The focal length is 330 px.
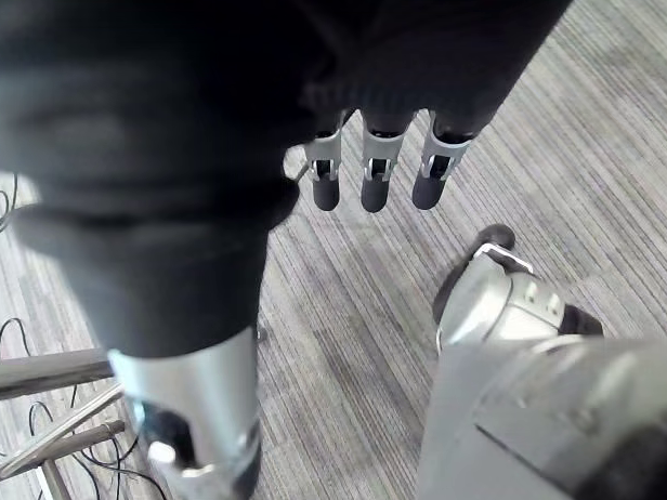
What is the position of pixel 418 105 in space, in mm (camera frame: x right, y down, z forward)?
(18, -31, 72)

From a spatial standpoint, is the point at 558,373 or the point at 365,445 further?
the point at 365,445

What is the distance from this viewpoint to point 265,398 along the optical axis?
0.59 m

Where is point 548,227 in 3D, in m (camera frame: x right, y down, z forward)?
(0.329, -0.033, 0.516)

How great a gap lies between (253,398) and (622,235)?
1.974 feet

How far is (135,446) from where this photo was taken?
0.63 meters

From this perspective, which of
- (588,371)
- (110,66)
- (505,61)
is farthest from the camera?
(588,371)

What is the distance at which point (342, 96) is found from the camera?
0.06 m

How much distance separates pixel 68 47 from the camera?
3.8 cm

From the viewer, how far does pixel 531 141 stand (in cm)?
53.6

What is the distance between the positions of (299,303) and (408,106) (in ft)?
1.81

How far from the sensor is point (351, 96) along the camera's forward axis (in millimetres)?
64

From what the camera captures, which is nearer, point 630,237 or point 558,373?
point 558,373

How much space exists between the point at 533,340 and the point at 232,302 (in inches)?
8.35

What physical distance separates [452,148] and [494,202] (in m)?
0.46

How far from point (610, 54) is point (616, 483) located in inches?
25.66

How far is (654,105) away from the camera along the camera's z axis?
0.49 m

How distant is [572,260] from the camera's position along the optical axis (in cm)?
50.1

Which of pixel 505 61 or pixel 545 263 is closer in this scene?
pixel 505 61

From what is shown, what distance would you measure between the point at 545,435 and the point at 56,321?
93.8 centimetres

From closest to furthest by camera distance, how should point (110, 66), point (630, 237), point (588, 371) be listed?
1. point (110, 66)
2. point (588, 371)
3. point (630, 237)

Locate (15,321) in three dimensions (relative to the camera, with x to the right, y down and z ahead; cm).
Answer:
(-77.4, 17.5, 76.1)

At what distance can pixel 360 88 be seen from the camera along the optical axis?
0.06 m
